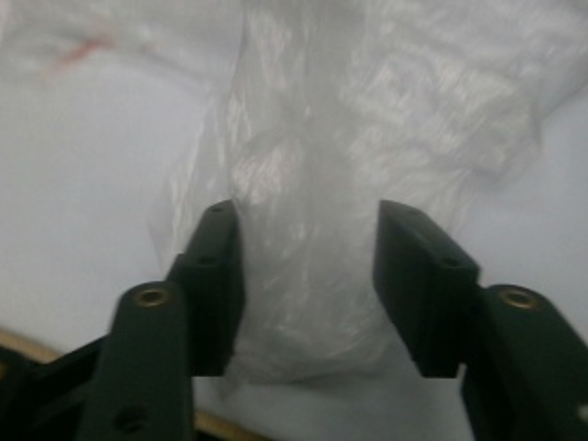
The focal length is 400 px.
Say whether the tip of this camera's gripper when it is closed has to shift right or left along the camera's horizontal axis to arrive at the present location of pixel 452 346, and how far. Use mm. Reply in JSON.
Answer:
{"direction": "right", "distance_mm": 26}

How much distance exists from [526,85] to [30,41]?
224 millimetres

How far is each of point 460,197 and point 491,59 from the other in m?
0.078

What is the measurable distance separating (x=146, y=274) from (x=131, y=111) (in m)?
0.074

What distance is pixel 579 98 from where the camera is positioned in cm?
16.4

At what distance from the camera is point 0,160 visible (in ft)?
0.479

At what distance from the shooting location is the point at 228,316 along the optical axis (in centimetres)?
7.6

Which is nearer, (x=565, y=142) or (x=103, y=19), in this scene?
(x=565, y=142)

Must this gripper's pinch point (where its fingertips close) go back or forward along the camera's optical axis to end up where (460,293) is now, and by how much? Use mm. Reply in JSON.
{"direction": "back", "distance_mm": 38}

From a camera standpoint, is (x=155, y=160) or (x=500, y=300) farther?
(x=155, y=160)

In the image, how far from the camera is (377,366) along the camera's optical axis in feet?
0.309

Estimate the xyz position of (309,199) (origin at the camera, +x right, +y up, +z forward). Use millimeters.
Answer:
(5, 6, 121)

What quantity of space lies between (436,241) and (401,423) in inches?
1.74

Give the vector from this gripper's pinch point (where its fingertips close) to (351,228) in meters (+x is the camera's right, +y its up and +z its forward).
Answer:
(0.012, 0.004, 0.003)

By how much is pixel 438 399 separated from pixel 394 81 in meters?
0.122

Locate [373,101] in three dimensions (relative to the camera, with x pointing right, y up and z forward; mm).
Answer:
(31, 47, 158)

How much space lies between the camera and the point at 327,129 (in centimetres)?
14.5

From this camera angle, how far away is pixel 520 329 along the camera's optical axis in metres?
0.063

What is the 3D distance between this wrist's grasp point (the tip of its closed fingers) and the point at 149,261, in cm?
5.1

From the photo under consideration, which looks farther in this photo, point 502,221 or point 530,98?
point 530,98

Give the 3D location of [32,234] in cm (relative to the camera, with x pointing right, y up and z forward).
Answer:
(-8.7, -0.5, 12.9)

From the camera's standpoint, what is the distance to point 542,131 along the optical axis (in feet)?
0.499

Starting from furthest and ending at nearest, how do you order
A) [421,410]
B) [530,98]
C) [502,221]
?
[530,98]
[502,221]
[421,410]

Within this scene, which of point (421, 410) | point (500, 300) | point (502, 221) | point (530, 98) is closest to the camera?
point (500, 300)

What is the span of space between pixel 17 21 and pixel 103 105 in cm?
8.8

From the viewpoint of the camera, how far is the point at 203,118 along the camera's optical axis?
153 mm

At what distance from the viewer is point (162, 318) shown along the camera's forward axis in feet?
0.206
